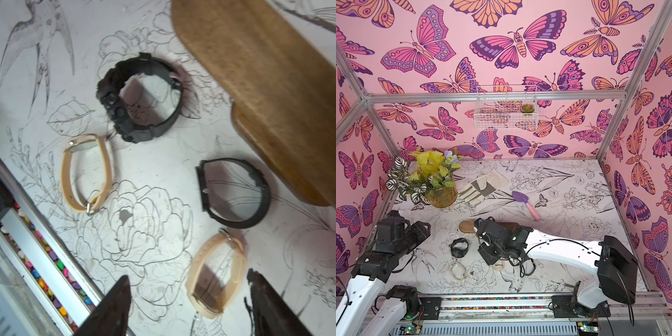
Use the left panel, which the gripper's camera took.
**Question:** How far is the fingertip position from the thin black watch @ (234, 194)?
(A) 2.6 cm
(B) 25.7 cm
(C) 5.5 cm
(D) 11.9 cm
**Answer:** D

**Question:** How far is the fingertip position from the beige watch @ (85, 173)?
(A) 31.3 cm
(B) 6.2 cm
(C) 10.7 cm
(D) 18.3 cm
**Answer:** D

